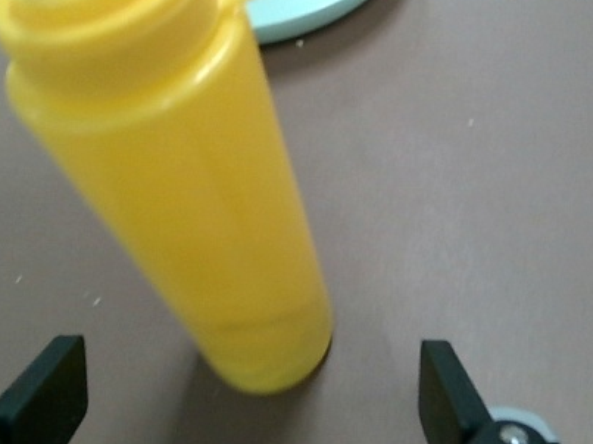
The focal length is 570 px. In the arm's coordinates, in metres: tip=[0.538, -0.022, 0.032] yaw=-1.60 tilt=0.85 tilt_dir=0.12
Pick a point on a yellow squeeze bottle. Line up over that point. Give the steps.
Yellow squeeze bottle: at (137, 80)
Where the gripper would land: (258, 352)
Error right in the image ≈ 0.003 m
Error up in the image ≈ 0.003 m
Image right, in the arm's axes = (cos(yaw), sin(yaw)) = (cos(-1.60), sin(-1.60)) = (-0.029, -1.000)
Image up, in the arm's axes = (-sin(yaw), cos(yaw)) = (1.000, -0.029)
Move = error right × image right + error up × image up = 0.003 × (-0.029, -1.000) + 0.003 × (1.000, -0.029) = (0.003, -0.003) m
New position = tip + move = (0.538, -0.022) + (0.003, -0.003) = (0.541, -0.025) m
Distance to move = √(0.003² + (-0.003)²) = 0.004 m
Lined up before the move (within 0.02 m)? 0.004 < 0.02, so yes
